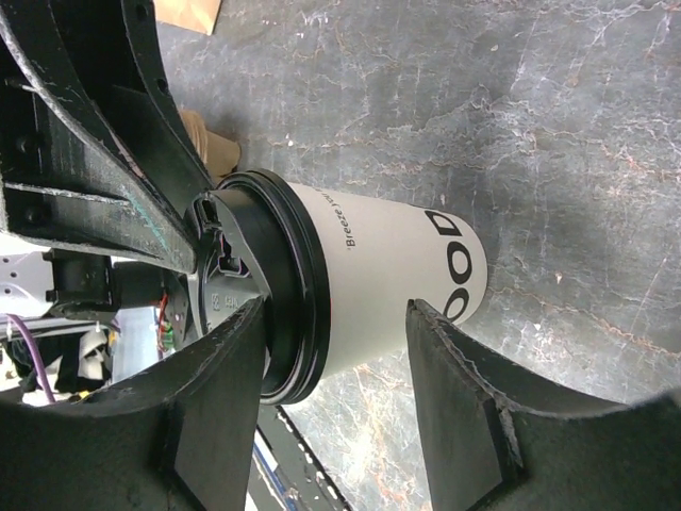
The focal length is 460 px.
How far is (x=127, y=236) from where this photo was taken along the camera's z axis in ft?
0.634

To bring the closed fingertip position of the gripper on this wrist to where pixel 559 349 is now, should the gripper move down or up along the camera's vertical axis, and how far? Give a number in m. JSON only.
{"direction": "down", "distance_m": 0.023}

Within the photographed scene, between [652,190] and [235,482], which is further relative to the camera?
[652,190]

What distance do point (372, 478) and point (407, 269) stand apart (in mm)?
185

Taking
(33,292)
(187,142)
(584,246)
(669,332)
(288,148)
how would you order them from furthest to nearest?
(33,292) > (288,148) > (187,142) > (584,246) > (669,332)

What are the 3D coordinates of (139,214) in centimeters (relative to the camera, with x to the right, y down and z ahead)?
(-8.1, -1.7, 18.6)

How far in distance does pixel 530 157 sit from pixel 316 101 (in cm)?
17.6

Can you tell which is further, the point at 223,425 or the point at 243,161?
the point at 243,161

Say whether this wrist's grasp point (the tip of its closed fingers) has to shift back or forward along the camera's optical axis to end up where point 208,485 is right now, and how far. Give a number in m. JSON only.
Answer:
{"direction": "back", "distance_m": 0.072}

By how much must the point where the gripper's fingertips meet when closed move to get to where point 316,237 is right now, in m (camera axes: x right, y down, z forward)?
(-0.007, -0.023, 0.002)

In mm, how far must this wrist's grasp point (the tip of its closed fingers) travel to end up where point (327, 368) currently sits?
24

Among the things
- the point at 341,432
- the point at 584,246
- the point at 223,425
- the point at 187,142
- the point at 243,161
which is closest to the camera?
the point at 223,425

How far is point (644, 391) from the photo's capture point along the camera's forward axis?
16.9 centimetres

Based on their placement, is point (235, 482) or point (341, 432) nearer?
point (235, 482)

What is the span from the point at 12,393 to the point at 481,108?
1521 mm

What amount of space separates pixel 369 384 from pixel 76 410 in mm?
264

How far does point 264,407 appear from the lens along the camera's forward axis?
417mm

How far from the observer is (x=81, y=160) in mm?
185

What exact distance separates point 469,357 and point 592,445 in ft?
0.163

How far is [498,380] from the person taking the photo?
8.1 cm

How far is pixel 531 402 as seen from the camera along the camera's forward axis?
0.225ft

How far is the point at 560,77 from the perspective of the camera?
0.619 feet

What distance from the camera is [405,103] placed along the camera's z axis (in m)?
0.259

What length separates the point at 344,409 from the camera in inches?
12.58

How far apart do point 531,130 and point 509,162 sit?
1.7cm

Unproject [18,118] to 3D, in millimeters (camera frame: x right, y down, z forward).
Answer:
(-125, -53, 178)

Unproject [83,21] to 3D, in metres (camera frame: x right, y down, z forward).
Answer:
(-0.109, -0.099, 0.195)
